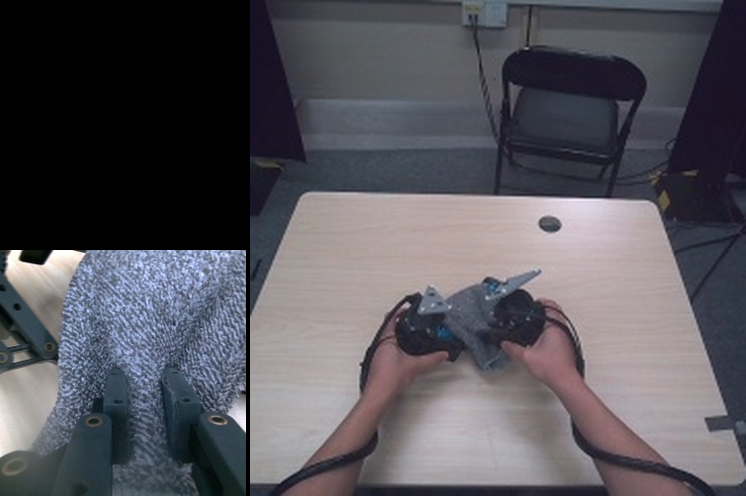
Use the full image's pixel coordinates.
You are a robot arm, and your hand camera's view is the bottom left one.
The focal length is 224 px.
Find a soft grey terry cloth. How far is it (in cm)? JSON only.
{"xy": [173, 317], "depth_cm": 9.5}
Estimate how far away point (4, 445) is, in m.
0.139
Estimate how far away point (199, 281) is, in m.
0.093
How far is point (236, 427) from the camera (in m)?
0.065
